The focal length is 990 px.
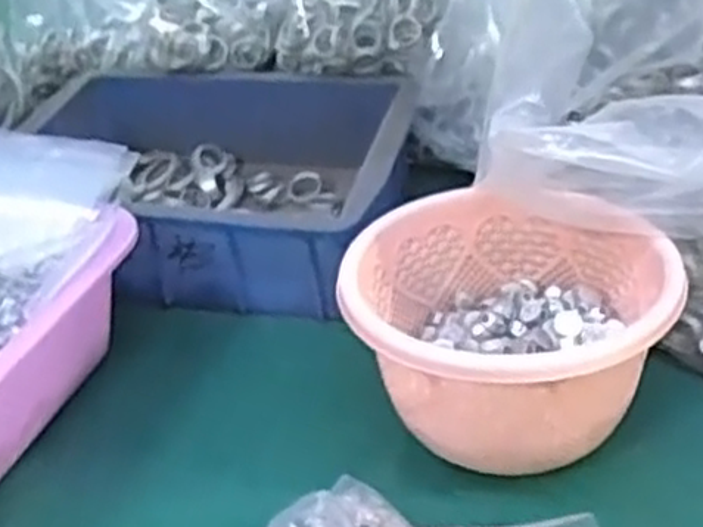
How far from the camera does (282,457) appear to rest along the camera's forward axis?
19.29 inches

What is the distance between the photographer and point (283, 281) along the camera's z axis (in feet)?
1.82

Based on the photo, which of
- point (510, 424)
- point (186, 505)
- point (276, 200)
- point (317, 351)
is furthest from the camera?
point (276, 200)

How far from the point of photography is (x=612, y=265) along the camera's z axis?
482 millimetres

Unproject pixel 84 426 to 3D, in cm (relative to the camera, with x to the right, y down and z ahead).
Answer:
(-13.8, 8.5, 51.9)

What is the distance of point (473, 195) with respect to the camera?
1.626ft

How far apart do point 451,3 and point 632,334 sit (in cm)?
31.6

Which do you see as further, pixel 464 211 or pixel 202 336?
pixel 202 336

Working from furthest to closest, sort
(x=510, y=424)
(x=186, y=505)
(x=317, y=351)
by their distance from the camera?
(x=317, y=351) → (x=186, y=505) → (x=510, y=424)

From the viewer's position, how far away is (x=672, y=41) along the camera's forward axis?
0.61 meters

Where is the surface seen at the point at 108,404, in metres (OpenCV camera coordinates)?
(-0.129, 0.075, 0.532)

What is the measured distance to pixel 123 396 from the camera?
0.54 meters

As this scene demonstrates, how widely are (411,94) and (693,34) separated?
7.10 inches

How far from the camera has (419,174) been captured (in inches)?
26.76

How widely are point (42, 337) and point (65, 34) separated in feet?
1.29

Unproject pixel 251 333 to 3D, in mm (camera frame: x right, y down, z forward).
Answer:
(-57, 40, 564)

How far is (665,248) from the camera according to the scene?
43.6 cm

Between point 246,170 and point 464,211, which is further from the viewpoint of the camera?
point 246,170

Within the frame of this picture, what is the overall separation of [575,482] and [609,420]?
0.04 meters

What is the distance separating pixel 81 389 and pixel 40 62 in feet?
1.08

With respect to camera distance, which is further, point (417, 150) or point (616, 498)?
point (417, 150)

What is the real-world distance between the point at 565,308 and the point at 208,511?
0.20 meters

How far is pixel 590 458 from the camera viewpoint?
454 millimetres
